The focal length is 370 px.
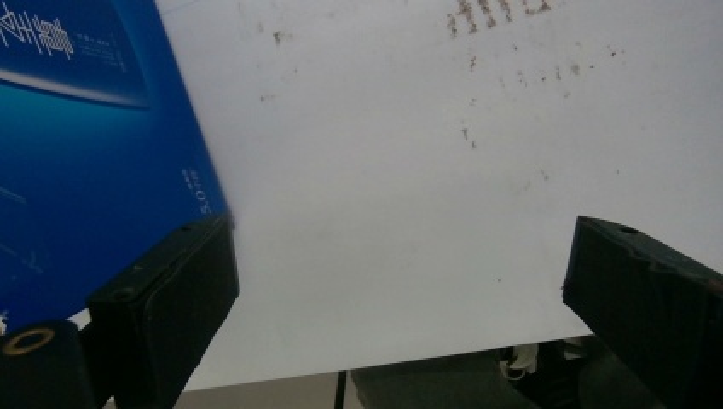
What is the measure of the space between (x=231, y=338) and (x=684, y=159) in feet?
1.16

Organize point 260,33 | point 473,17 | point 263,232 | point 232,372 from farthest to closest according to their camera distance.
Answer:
point 232,372, point 263,232, point 260,33, point 473,17

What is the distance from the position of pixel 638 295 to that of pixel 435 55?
204 mm

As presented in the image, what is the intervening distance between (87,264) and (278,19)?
189 mm

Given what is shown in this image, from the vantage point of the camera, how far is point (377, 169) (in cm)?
26.2

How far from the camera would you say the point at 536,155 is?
0.24 m

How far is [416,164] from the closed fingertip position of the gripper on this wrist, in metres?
0.15

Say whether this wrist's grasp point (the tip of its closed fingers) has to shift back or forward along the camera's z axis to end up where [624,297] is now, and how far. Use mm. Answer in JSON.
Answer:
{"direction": "back", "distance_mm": 37}

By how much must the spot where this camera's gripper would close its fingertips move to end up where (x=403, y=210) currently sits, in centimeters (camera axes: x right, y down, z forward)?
(2.0, -0.2, 15.3)

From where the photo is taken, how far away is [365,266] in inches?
10.95

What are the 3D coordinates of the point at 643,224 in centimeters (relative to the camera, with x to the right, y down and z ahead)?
(18.8, 1.3, 24.3)

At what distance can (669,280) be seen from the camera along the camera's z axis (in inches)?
2.55

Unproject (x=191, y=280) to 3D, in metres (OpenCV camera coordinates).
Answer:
(-0.034, 0.015, 0.074)

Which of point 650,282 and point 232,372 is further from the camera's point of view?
point 232,372

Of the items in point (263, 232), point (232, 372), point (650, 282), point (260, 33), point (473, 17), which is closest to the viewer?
point (650, 282)

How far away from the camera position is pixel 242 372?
31.3 centimetres

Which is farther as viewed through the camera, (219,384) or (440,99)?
(219,384)

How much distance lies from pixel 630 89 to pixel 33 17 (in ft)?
1.06

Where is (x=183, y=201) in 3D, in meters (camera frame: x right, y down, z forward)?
(-0.113, -0.002, 0.236)

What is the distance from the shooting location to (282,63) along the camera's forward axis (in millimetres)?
257

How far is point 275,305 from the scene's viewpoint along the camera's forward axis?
0.30 m

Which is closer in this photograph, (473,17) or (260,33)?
(473,17)

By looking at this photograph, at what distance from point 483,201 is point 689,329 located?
0.20m

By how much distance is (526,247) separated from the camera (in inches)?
10.15

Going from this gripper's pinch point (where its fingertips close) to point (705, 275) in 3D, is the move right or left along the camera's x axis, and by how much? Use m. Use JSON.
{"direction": "right", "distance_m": 0.048}

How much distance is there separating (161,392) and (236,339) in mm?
266

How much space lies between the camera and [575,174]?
9.55 inches
